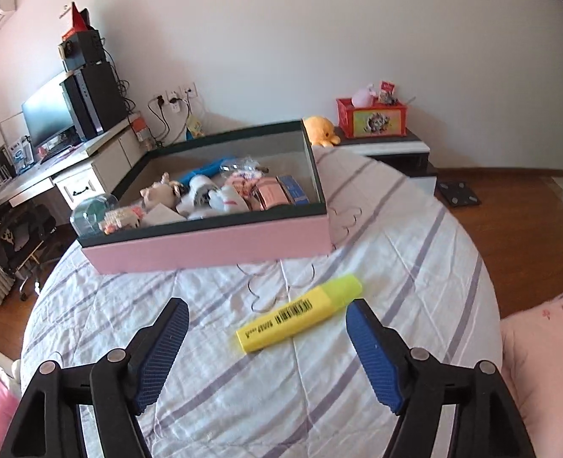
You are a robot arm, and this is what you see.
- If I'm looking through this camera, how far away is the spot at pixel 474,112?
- About 126 centimetres.
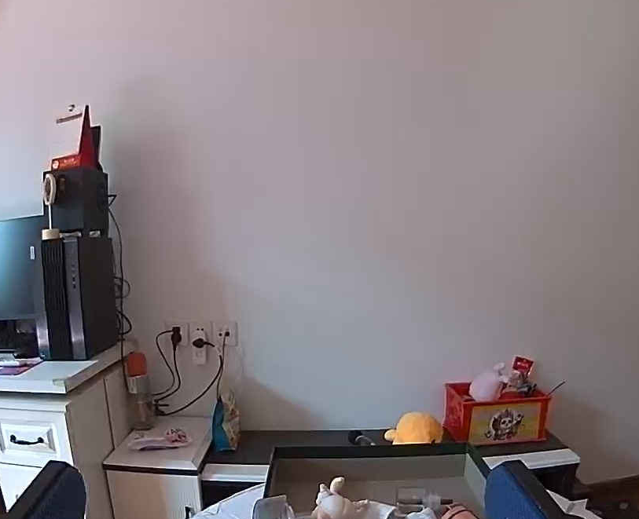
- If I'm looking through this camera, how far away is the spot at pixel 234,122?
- About 165 centimetres.
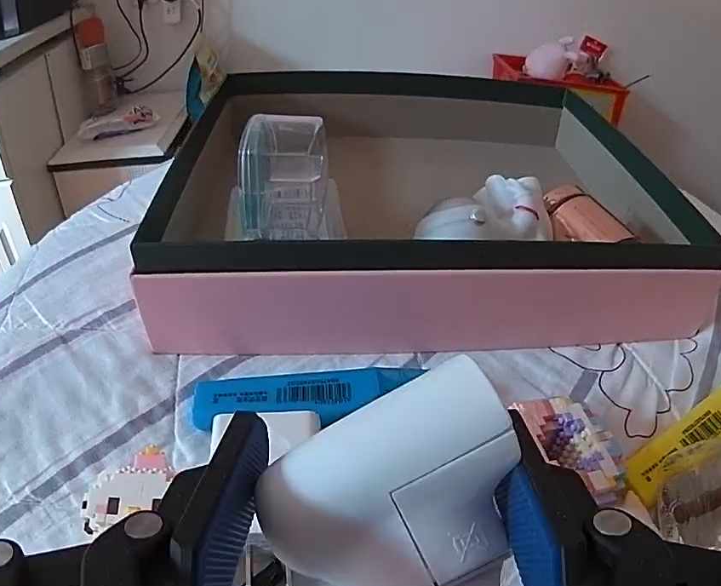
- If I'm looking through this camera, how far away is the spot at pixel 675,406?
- About 21 centimetres.
